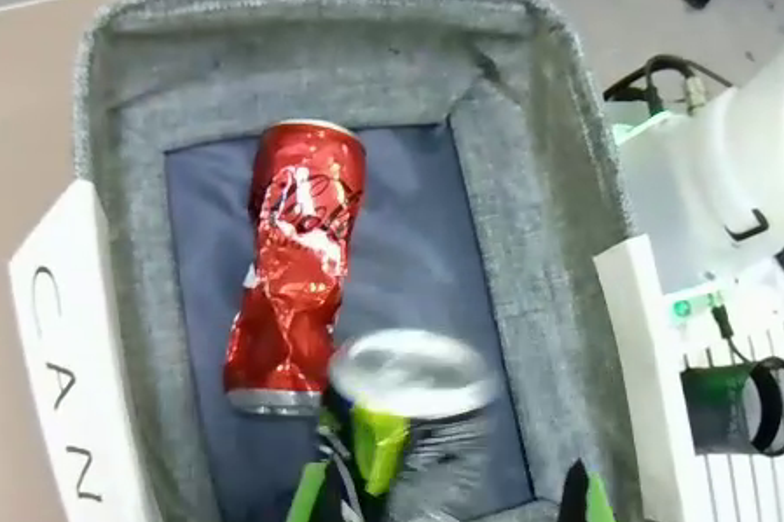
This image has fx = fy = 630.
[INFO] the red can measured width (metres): 0.04
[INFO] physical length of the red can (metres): 0.13
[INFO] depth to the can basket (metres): 0.32
